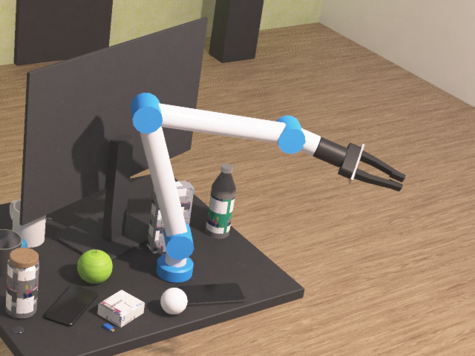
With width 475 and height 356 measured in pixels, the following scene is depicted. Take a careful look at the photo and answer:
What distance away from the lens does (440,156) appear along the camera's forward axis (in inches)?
191.07

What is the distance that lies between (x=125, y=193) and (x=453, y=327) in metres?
1.548

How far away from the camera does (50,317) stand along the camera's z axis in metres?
2.321

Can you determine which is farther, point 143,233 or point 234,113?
point 234,113

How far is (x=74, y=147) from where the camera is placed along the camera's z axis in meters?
2.406

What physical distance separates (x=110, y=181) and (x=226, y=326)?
1.086 metres

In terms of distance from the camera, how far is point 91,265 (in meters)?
2.426

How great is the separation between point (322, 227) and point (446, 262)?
489 mm

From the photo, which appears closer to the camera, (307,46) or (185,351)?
(185,351)

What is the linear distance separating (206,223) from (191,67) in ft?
1.313

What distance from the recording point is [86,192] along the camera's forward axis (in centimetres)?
250.9

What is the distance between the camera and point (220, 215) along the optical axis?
268.8cm

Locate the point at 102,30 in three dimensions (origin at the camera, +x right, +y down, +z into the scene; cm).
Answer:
(-66.6, -73.2, 528.3)

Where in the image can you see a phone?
(213,294)

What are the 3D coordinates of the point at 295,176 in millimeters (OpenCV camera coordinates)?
(242, -8, 4488)

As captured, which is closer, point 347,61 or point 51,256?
point 51,256

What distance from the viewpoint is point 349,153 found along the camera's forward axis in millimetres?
2509

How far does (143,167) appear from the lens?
266.0 cm
